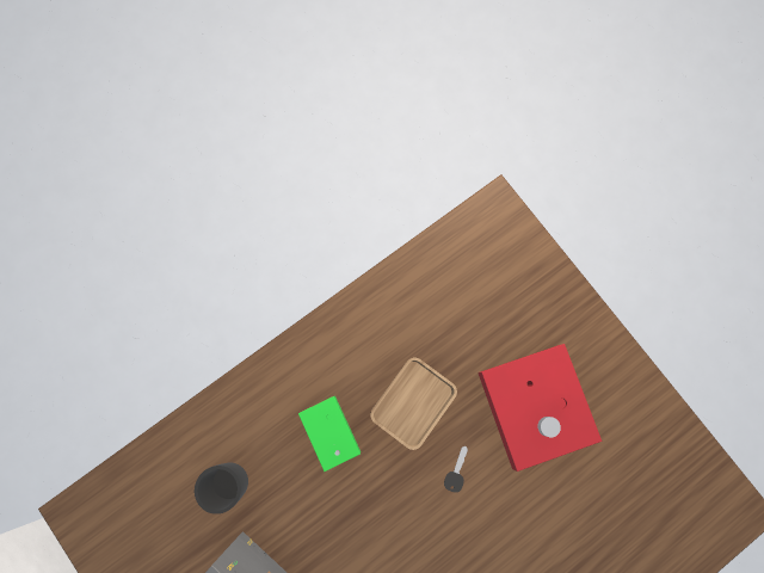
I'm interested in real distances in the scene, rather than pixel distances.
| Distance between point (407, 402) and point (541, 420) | 16.2 centimeters |
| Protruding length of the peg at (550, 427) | 1.3 centimeters |
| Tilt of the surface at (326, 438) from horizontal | 0° |
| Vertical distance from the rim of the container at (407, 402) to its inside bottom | 2.5 centimeters |
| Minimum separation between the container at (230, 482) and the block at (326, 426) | 8.7 centimeters |
